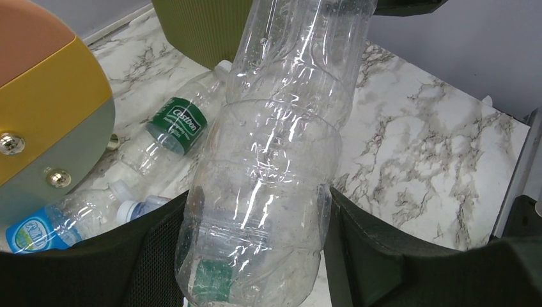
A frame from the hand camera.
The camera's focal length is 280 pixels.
Tell me how far into the scene the spot at pixel x=392, y=217 sits, measured from the camera.
A) 0.388 m
B) 0.629 m
C) 0.240 m
Answer: A
What's the z-distance of the spot at pixel x=513, y=104 from the camera?
A) 0.249 m
B) 0.528 m
Answer: B
Tell me: the spot at pixel x=283, y=244 or the spot at pixel x=61, y=31, which is nearer the camera?
A) the spot at pixel x=61, y=31
B) the spot at pixel x=283, y=244
Answer: B
